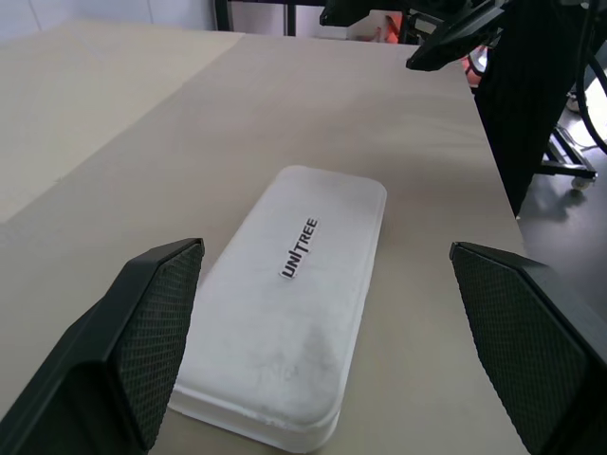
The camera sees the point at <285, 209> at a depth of 10.1 in.
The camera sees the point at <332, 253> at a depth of 8.9 in.
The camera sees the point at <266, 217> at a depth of 9.9 in.
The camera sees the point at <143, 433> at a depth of 2.5 in.
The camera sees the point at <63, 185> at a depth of 13.4 in.
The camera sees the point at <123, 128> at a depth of 16.9 in.
